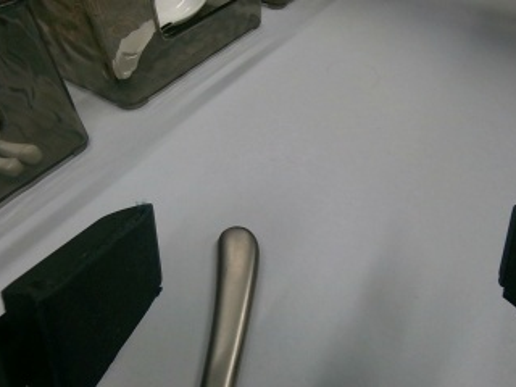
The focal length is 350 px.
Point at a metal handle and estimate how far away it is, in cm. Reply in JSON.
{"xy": [233, 297], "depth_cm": 14.2}
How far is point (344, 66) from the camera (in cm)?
26.8
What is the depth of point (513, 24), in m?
0.341
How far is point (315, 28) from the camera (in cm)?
30.4
